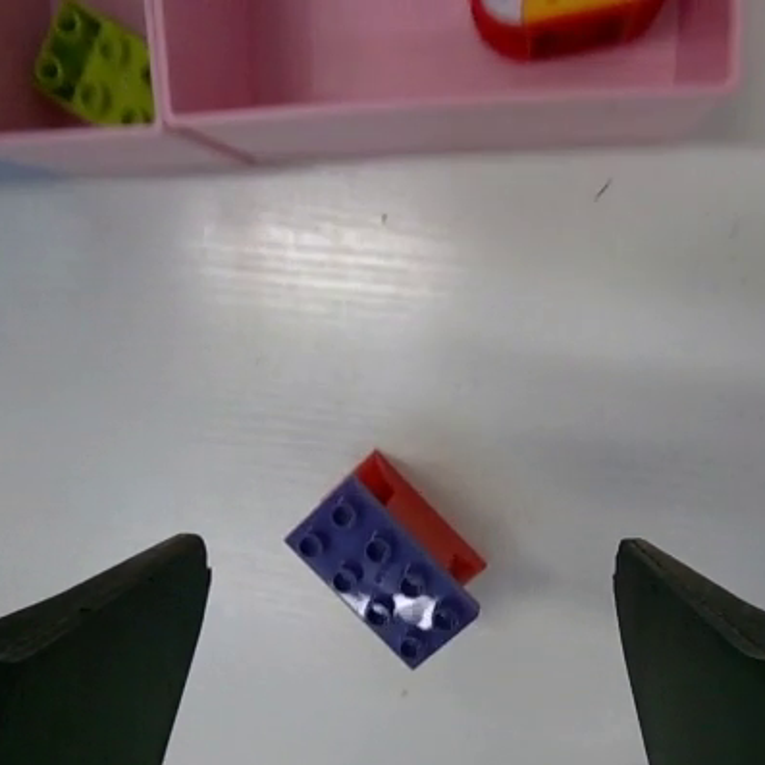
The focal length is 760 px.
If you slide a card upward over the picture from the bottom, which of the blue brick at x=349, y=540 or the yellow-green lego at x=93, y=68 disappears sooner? The blue brick
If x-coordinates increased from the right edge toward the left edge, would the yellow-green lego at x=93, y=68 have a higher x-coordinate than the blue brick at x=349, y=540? Yes
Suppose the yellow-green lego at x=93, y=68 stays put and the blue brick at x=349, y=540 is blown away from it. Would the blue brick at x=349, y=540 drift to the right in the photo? Yes
